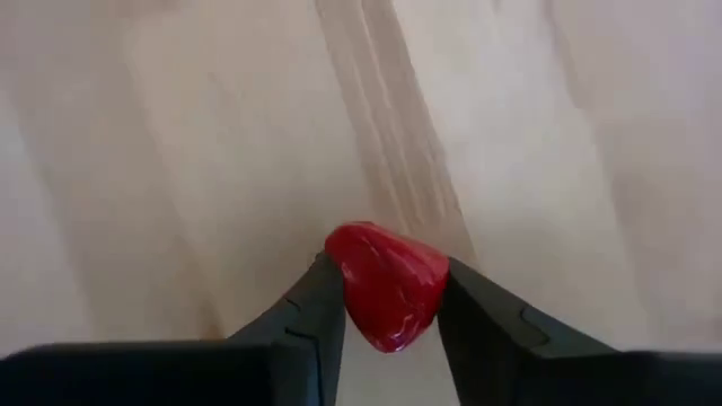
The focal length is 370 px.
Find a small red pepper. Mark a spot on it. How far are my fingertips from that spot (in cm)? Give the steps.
Where the fingertips would meet: at (399, 267), depth ≈ 10.9 cm
Small red pepper: at (395, 270), depth ≈ 8.9 cm
Ahead = object depth - fingertip depth = 8.9 - 10.9 = -2.0 cm
Right of the fingertips ≈ -0.3 cm
Down from the fingertips ≈ -0.3 cm
Total distance = √(ahead² + right² + down²) = √((-2.0)² + (-0.3)² + (-0.3)²) = 2.0 cm
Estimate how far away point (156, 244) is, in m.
0.13
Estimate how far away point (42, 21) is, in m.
0.13
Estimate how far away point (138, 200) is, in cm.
12.9
